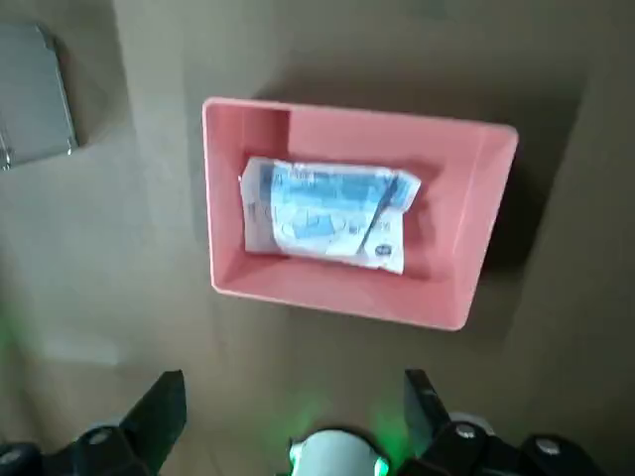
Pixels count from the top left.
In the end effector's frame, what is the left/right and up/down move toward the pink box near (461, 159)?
The in-plane displacement from the gripper axis to the pink box near (461, 159) amounts to 18.5 centimetres to the right and 11.7 centimetres up.

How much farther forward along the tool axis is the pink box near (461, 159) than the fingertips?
Estimated 33.8 centimetres.

